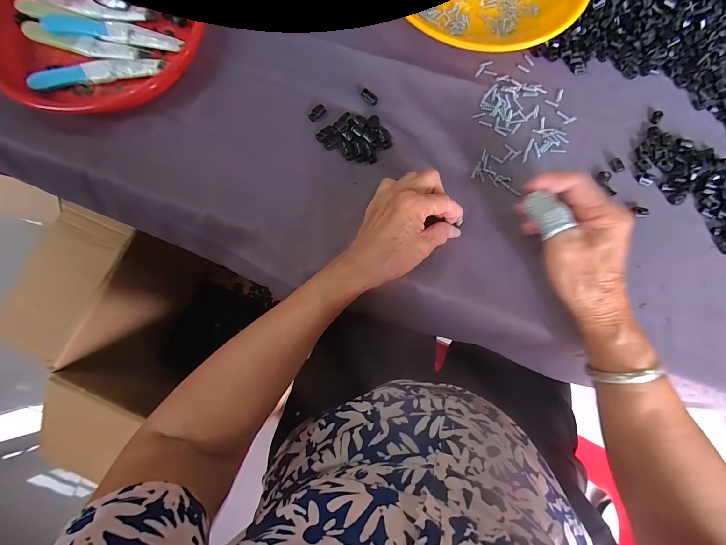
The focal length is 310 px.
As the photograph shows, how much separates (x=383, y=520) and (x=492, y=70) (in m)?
0.457

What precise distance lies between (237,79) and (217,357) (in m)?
0.316

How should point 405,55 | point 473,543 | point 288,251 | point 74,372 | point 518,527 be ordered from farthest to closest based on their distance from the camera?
point 74,372 → point 405,55 → point 288,251 → point 518,527 → point 473,543

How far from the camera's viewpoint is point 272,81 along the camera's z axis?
364 mm

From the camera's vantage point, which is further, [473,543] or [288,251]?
[288,251]

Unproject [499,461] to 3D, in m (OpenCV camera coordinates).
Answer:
(0.124, 0.172, 0.283)

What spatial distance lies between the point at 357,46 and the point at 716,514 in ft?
1.733

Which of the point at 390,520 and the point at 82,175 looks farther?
the point at 82,175

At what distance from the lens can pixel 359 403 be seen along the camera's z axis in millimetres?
337

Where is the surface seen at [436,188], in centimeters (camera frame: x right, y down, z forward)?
(7.2, -8.3, 30.6)

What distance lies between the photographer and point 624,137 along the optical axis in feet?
1.170

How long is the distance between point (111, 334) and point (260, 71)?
552 millimetres

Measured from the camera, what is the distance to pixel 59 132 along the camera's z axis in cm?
35.8

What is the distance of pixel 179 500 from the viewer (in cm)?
20.7

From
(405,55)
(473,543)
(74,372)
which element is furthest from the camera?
(74,372)

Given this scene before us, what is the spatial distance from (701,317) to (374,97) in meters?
0.418

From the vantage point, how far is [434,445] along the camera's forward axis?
27.9cm

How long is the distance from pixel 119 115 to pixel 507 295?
47.3 centimetres

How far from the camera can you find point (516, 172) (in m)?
0.345

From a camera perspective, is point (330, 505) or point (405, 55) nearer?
point (330, 505)

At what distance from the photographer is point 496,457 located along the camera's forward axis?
0.285 m

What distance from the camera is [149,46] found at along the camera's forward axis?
37.1cm

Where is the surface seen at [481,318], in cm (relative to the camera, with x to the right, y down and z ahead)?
(12.8, 4.9, 33.4)
